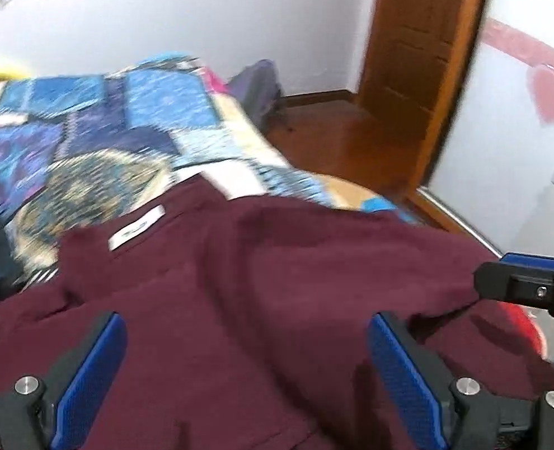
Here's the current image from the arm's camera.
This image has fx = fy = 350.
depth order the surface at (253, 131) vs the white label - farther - The surface at (253, 131).
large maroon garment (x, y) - (247, 310)
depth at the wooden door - 1.481 m.
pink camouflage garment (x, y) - Not visible.
